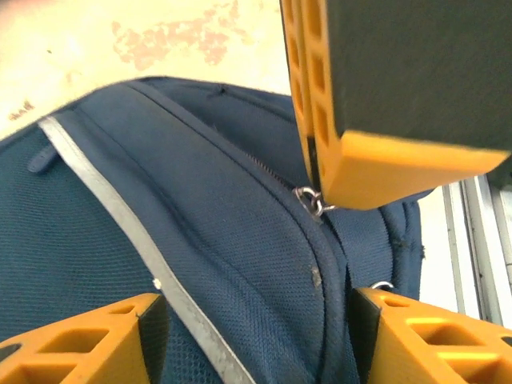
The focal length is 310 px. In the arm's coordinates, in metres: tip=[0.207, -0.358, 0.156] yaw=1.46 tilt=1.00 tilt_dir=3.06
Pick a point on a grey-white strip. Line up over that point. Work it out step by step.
Grey-white strip: at (230, 368)
Going straight down, the gripper lands at: (261, 313)
Gap right in the image ≈ -0.009 m
Gap up in the image ≈ -0.015 m
Image right, in the arm's axes = (cos(yaw), sin(yaw)) = (cos(1.46), sin(1.46)) = (0.111, 0.994)
Image up, in the arm's axes = (-sin(yaw), cos(yaw)) = (-0.994, 0.111)
Move = gap right × image right + gap up × image up = -0.009 × (0.111, 0.994) + (-0.015) × (-0.994, 0.111) = (0.014, -0.011) m
New position = tip + move = (0.207, -0.358) + (0.014, -0.011) = (0.221, -0.369) m
Length of the move = √(0.014² + (-0.011)²) = 0.018 m
Lined up already (within 0.02 m)? 0.018 < 0.02, so yes
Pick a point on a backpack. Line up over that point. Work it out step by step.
Backpack: at (161, 183)
Going straight down, the gripper lands at: (261, 313)
Gap right in the image ≈ -0.046 m
Gap up in the image ≈ 0.058 m
Image right, in the arm's axes = (cos(yaw), sin(yaw)) = (cos(1.46), sin(1.46)) = (0.111, 0.994)
Image up, in the arm's axes = (-sin(yaw), cos(yaw)) = (-0.994, 0.111)
Move = gap right × image right + gap up × image up = -0.046 × (0.111, 0.994) + 0.058 × (-0.994, 0.111) = (-0.063, -0.039) m
New position = tip + move = (0.207, -0.358) + (-0.063, -0.039) = (0.144, -0.397) m
Length of the move = √((-0.063)² + (-0.039)²) = 0.074 m
Lined up already (within 0.02 m)? 0.074 ≥ 0.02, so no
